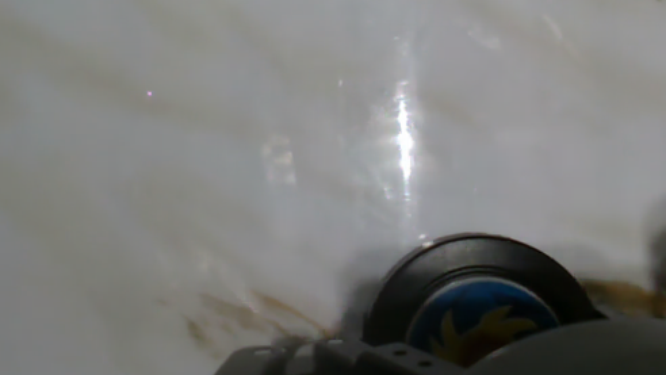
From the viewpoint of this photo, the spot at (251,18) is 237 millimetres away.
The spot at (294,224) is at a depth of 232 millimetres.
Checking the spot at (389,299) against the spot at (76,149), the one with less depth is the spot at (389,299).
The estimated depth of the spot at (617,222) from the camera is 222 millimetres.
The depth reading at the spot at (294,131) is 233 millimetres.
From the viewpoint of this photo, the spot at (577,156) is 224 millimetres away.
